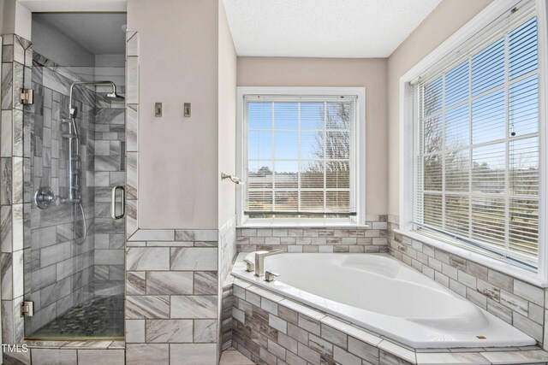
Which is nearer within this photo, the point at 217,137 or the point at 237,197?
the point at 217,137

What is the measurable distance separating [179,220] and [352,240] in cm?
168

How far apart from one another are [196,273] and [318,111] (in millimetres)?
1900

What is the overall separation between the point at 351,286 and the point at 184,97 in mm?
1890

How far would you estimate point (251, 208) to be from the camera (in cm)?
292

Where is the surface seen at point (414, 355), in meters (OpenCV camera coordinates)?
(0.58, 0.71, 1.22)

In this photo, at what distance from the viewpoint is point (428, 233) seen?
2.27 metres

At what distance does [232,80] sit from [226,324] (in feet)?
6.27

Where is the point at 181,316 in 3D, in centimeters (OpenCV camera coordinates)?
(-56, 82, 182)

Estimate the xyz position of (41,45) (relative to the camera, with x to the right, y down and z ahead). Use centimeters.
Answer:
(-156, -92, 200)

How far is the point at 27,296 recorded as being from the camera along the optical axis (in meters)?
1.89

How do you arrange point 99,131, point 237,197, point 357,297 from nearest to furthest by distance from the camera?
point 99,131, point 357,297, point 237,197

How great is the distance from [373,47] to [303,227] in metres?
1.73

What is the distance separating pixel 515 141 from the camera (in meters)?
1.48

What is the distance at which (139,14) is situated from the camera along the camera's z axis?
1.82 meters

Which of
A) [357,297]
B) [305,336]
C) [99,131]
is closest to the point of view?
[305,336]

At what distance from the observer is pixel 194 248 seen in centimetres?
182

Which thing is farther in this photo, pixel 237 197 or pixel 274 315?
pixel 237 197

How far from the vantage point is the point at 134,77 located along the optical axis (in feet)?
5.98

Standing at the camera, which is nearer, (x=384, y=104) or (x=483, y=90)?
(x=483, y=90)

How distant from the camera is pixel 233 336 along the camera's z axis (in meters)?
2.06

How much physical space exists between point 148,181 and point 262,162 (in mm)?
1288

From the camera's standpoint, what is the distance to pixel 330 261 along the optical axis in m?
2.56
